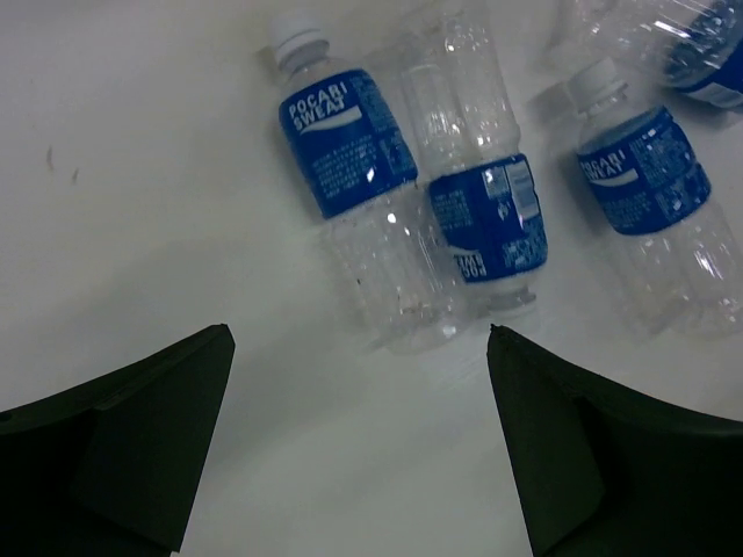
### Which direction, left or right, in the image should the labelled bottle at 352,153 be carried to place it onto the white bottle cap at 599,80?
Right.

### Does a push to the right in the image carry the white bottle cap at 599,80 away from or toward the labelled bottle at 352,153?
Away from.

